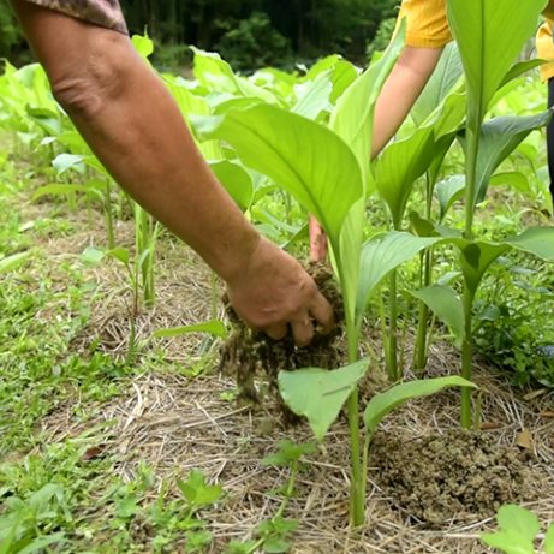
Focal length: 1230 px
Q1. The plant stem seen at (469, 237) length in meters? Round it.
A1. 0.5 m

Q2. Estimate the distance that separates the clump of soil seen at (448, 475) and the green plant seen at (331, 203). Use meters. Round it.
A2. 0.5 m

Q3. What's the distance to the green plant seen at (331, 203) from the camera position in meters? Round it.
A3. 1.7 m

